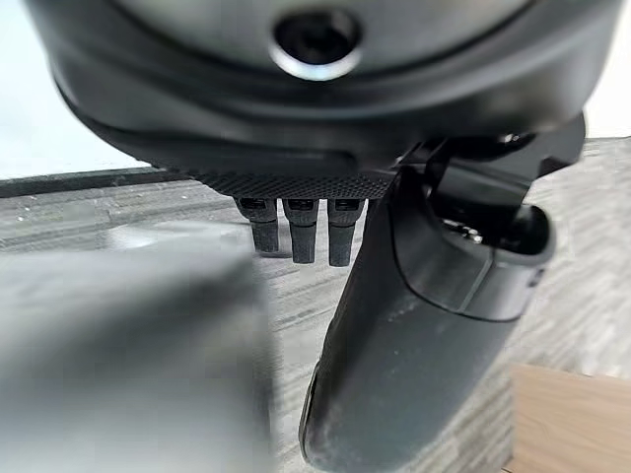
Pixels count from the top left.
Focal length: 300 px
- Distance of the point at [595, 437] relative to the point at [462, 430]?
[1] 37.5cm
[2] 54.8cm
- [1] 37.5cm
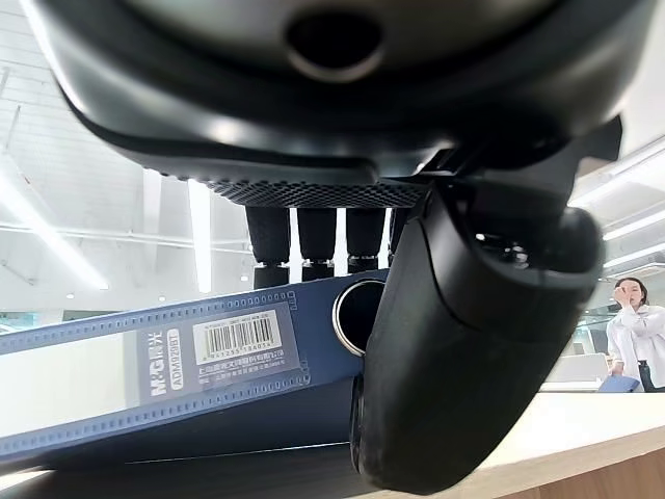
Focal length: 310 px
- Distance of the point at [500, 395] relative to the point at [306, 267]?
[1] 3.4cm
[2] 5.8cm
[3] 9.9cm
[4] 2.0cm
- [3] 9.9cm
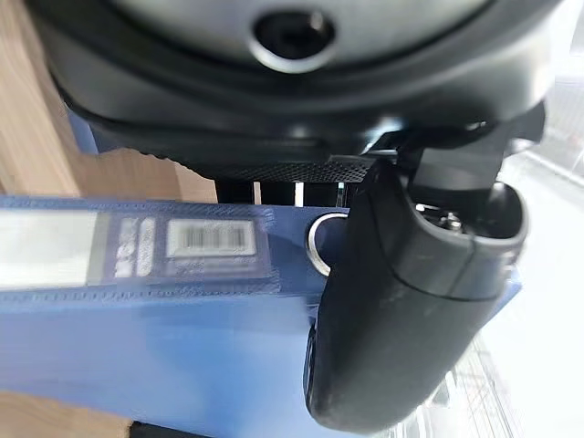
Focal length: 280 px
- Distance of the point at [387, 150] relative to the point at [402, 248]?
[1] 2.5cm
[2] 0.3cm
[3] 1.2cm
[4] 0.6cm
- [1] 2.5cm
